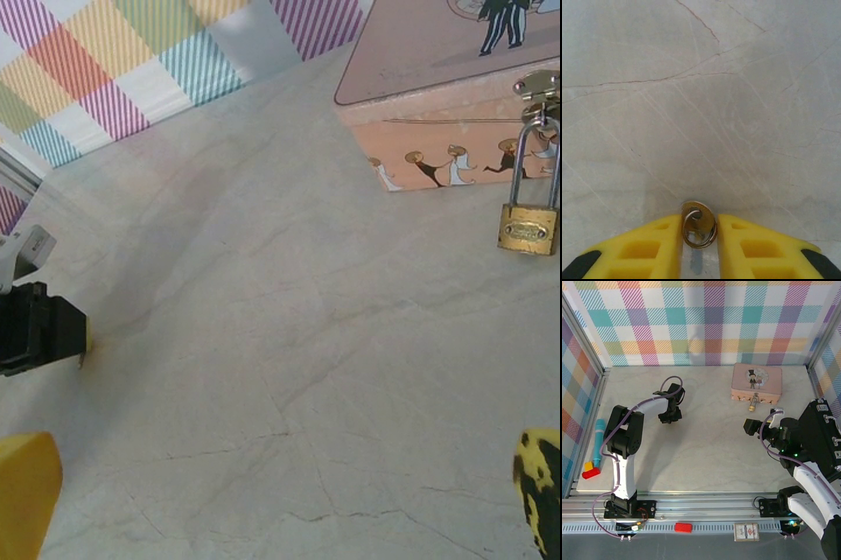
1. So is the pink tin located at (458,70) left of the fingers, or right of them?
right
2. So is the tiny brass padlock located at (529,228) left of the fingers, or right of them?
right
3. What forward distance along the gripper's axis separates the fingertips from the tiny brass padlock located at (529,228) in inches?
6.8
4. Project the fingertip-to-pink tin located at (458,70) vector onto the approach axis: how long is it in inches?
8.3
